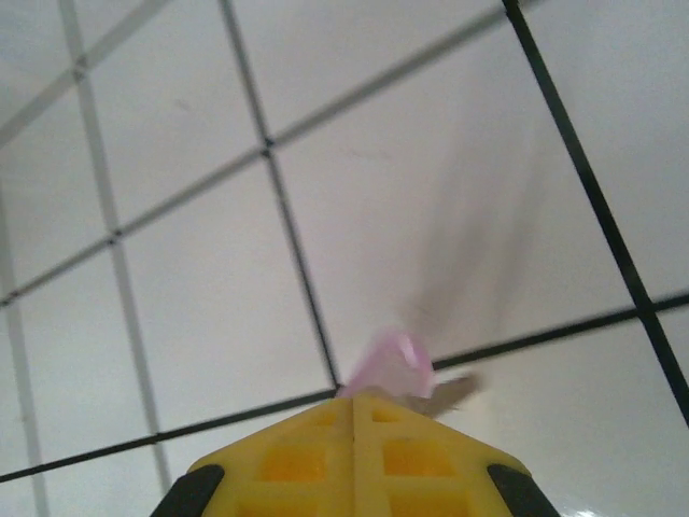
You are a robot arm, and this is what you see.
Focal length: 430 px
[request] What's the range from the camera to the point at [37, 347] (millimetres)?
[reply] 240
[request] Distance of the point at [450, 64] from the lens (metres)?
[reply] 0.142
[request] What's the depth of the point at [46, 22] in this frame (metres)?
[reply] 0.248
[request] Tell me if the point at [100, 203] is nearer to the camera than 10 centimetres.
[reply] no
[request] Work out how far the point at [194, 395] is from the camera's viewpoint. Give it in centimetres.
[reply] 18.6
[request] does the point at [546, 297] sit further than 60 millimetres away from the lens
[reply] yes
